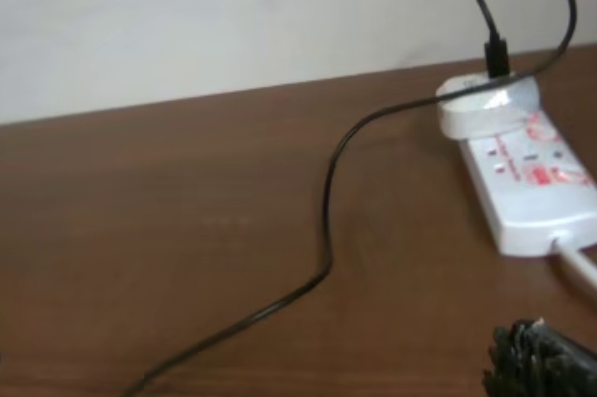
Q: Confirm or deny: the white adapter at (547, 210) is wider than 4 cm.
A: Yes.
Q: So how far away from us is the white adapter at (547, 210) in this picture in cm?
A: 32.5
